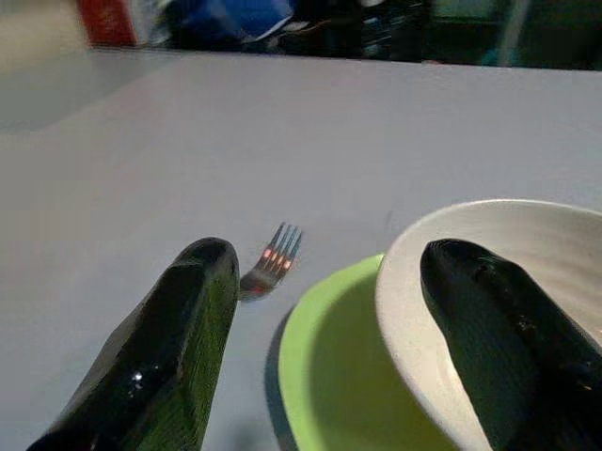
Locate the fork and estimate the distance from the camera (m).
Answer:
[273,260], 0.268 m

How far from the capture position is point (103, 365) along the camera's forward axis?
0.059 m

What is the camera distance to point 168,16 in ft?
2.787

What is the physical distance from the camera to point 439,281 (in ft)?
0.308

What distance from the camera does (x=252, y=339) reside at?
8.81 inches

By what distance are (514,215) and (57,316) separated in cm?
28.2

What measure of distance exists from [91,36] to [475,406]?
1069mm

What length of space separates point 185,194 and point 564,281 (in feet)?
0.960

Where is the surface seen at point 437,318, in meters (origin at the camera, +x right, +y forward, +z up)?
(0.035, 0.097, -0.025)

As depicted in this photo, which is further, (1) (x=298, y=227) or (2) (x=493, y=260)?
(1) (x=298, y=227)

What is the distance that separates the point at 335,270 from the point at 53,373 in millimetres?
177

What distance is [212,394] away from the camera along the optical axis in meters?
0.079

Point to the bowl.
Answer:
[412, 310]

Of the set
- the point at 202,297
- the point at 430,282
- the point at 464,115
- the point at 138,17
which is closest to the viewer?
the point at 202,297

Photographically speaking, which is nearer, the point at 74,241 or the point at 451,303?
the point at 451,303

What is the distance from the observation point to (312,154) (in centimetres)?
39.7

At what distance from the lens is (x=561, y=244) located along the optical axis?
19.8 centimetres

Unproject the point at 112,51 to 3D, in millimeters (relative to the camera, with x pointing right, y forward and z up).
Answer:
(-426, 857, 382)

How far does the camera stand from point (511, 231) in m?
0.205
